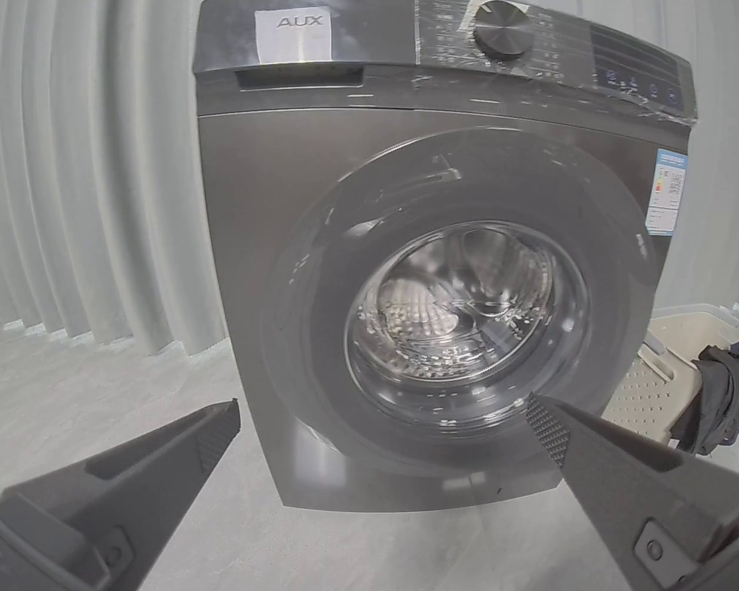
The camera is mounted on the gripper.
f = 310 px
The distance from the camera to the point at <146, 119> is 64.8 cm.
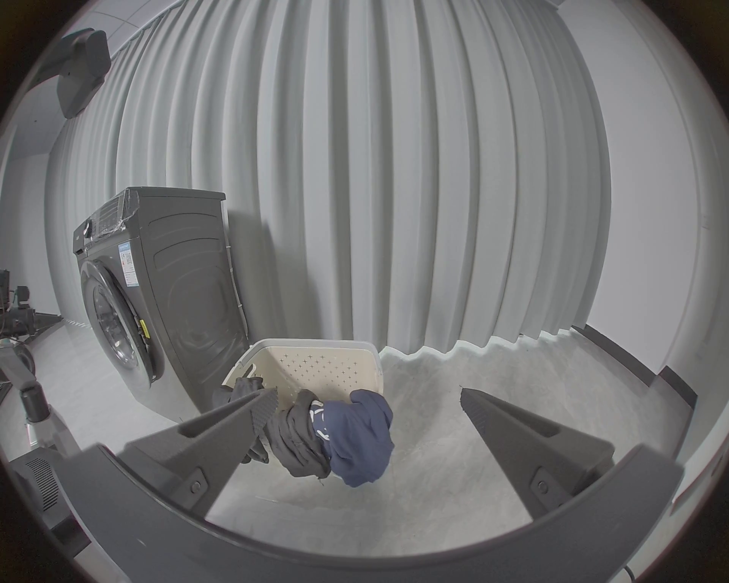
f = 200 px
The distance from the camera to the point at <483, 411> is 7.9 cm.
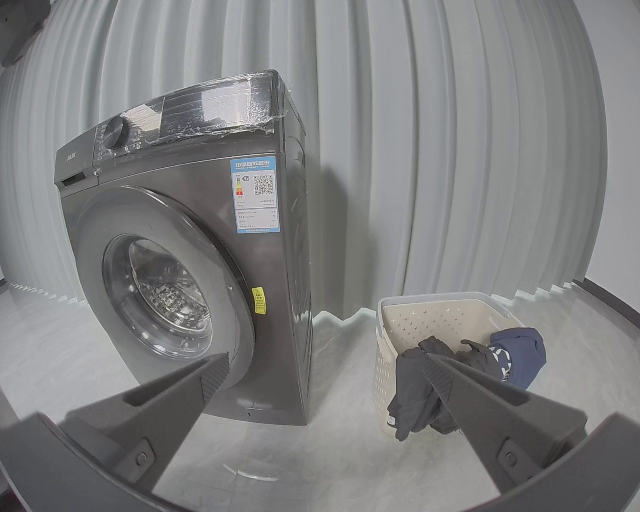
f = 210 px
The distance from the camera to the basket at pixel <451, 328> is 60.0 cm.
